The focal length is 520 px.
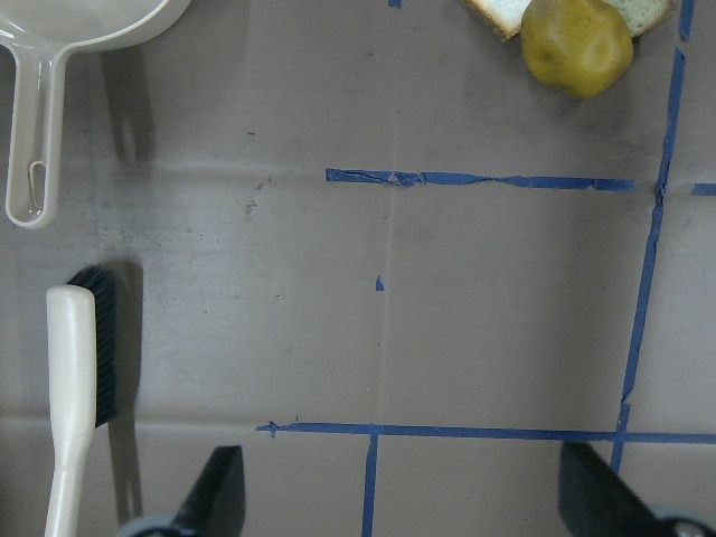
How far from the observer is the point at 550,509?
51.5cm

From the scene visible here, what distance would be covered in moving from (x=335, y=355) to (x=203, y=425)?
14.6 centimetres

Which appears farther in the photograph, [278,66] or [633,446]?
[633,446]

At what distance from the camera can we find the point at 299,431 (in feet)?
1.629

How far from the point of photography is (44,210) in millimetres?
355

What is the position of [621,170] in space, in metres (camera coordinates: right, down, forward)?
(0.222, -0.082, 0.445)

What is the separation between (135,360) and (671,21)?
551 mm

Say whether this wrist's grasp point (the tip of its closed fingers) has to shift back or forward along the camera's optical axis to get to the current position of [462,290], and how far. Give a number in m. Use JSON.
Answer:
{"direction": "forward", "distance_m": 0.308}

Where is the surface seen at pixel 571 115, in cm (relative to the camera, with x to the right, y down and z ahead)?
(17.5, -12.6, 43.6)

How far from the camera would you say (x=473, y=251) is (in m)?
0.460

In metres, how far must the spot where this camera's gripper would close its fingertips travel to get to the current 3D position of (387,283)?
0.310

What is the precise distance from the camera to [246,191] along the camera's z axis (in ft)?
1.473

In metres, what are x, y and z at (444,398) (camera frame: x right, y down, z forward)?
(0.076, 0.126, 0.490)

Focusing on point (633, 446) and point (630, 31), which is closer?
point (630, 31)

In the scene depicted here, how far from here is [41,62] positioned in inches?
14.63

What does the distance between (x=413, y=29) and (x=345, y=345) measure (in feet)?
0.913

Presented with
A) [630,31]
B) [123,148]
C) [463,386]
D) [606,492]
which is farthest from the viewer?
[463,386]

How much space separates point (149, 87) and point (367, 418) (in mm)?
353

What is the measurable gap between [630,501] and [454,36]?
0.392 meters

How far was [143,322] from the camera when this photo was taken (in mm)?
474

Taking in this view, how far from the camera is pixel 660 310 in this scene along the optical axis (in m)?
0.471

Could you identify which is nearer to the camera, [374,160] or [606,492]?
[606,492]

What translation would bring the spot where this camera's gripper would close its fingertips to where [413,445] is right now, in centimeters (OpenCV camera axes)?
(3.7, 11.5, 34.0)

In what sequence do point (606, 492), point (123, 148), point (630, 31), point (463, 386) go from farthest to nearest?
point (463, 386) → point (123, 148) → point (630, 31) → point (606, 492)

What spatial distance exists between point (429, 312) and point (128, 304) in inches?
10.80

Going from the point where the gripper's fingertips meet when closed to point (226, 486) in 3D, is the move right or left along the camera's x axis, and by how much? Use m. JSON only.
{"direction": "left", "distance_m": 0.044}

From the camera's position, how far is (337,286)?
1.531 ft
